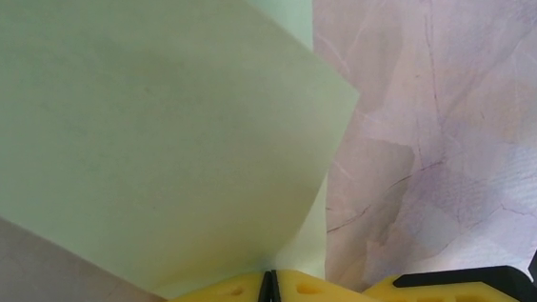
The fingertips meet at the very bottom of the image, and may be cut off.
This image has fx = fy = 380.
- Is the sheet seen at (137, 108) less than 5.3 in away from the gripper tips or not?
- Yes
